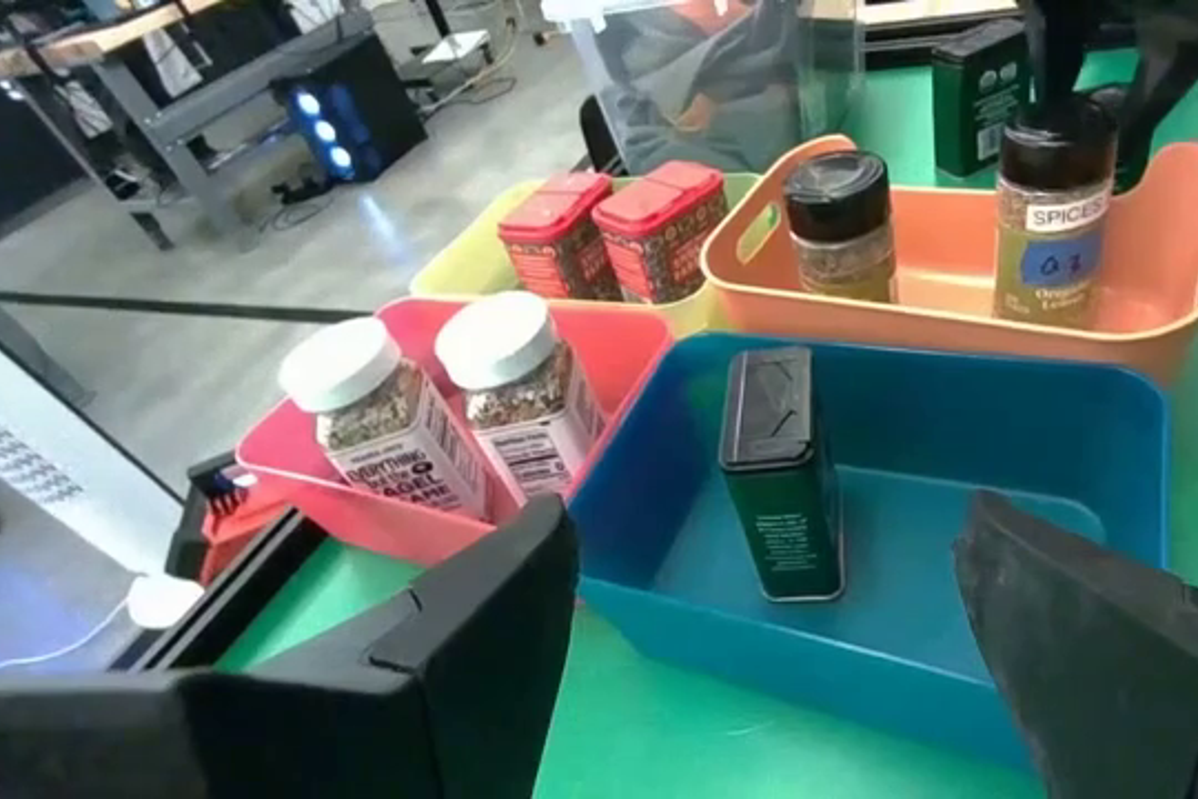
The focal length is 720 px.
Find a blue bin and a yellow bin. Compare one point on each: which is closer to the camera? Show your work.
Blue bin: at (946, 422), depth ≈ 28.7 cm
Yellow bin: at (473, 269), depth ≈ 45.1 cm
Compare the depths: 28.7 < 45.1
Answer: blue bin
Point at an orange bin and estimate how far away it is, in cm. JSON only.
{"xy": [1172, 218], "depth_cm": 32.4}
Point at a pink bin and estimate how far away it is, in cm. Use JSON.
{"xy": [615, 334], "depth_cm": 34.9}
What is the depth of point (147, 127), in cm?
276.8
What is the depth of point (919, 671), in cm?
18.7
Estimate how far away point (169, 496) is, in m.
1.534
